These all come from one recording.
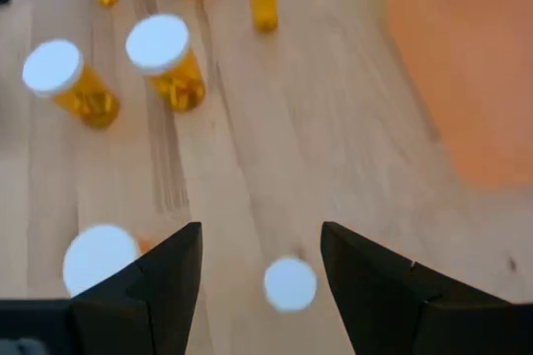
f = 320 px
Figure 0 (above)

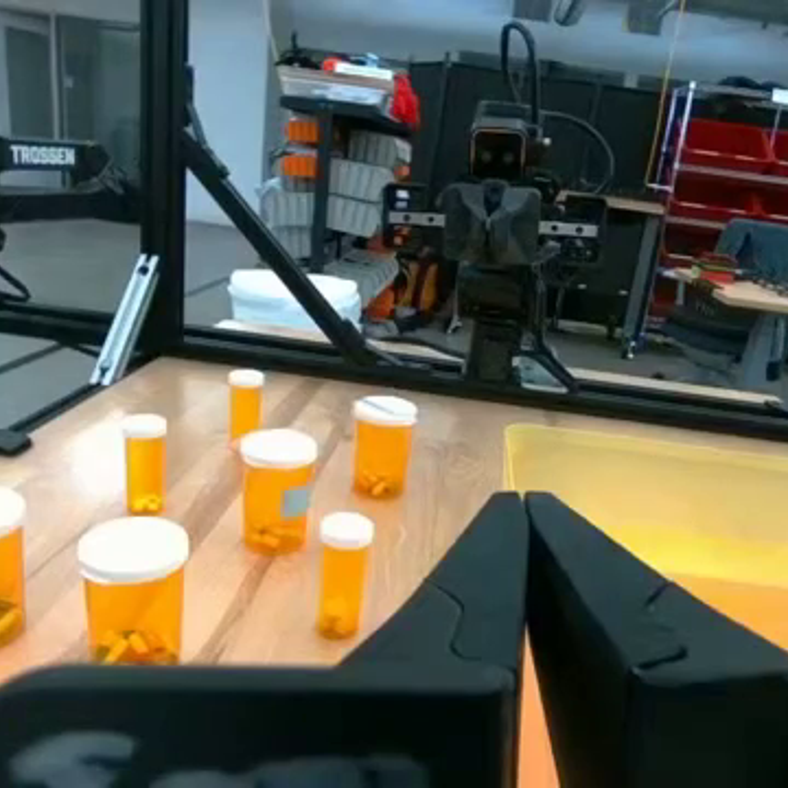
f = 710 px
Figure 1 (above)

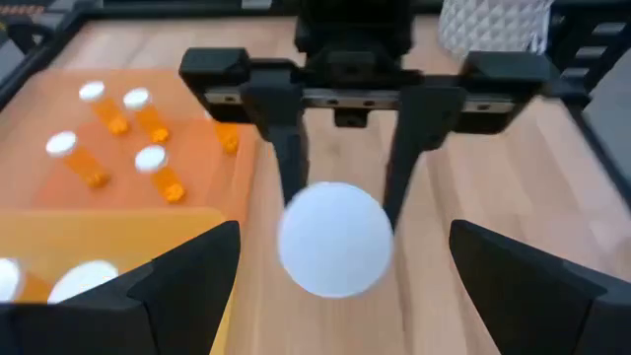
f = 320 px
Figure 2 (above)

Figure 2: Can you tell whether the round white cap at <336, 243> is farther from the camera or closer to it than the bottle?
closer

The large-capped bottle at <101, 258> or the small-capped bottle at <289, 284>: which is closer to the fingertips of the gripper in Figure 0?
the small-capped bottle

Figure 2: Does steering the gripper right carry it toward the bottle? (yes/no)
no

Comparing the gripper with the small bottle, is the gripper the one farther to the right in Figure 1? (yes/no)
yes

